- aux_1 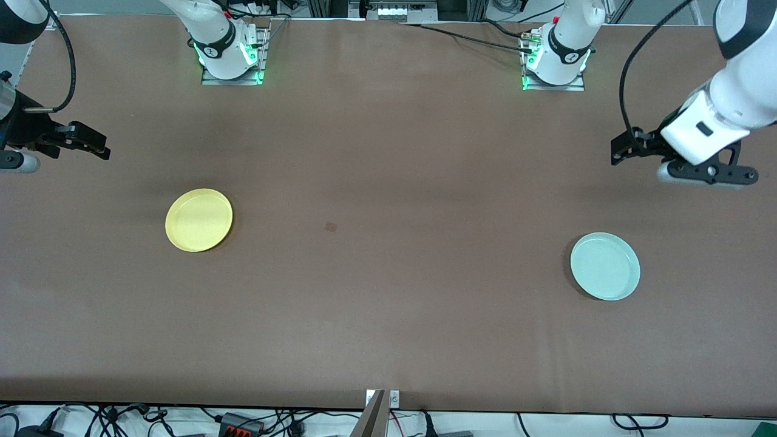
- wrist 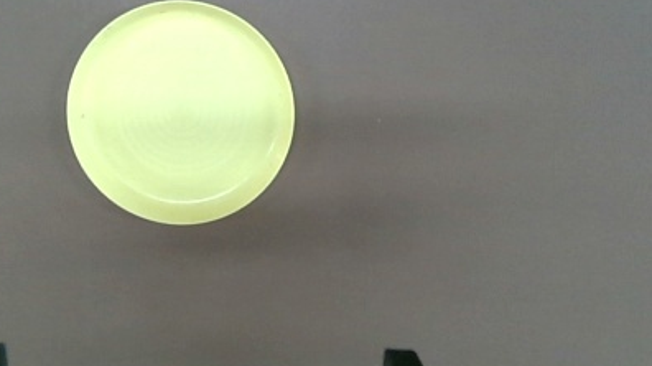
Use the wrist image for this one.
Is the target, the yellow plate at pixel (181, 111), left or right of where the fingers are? left
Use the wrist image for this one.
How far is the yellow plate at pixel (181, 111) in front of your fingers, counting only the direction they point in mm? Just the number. 378
